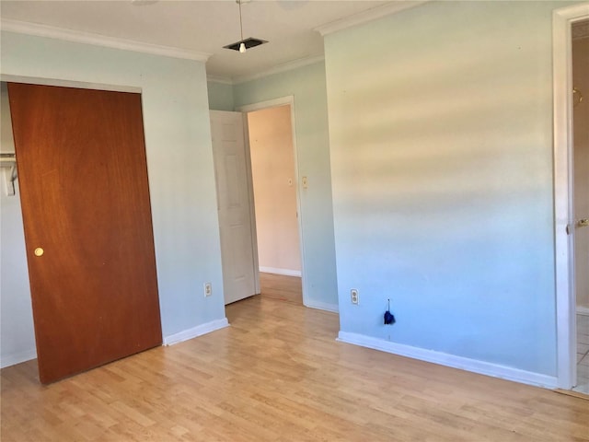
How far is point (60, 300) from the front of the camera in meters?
3.12

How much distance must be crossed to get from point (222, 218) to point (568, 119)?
3.33 m

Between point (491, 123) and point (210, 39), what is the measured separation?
2.15 metres

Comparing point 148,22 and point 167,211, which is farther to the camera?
point 167,211

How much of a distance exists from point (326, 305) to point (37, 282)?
100 inches

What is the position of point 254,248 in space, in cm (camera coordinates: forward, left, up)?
(512, 46, -31)

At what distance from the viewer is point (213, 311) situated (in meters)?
4.05

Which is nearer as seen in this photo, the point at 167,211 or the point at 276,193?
the point at 167,211

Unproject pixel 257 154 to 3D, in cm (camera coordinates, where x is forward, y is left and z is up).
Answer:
(640, 54, 97)

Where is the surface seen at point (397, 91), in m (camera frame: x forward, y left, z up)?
(3.04, -0.71, 0.89)

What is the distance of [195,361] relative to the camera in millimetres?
3334

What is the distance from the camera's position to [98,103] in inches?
129

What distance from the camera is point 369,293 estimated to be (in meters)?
3.38

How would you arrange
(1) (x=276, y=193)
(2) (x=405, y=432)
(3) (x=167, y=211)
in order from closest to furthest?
(2) (x=405, y=432)
(3) (x=167, y=211)
(1) (x=276, y=193)

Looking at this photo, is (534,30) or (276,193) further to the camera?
(276,193)

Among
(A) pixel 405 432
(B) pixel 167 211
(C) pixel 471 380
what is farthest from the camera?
(B) pixel 167 211

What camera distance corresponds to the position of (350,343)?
3.48 meters

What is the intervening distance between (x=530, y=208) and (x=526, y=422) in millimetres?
1163

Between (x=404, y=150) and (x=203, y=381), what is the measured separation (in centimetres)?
209

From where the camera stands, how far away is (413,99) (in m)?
2.97

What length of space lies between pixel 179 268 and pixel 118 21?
1.93 metres

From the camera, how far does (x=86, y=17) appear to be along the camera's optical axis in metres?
2.82

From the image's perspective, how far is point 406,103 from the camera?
300 cm
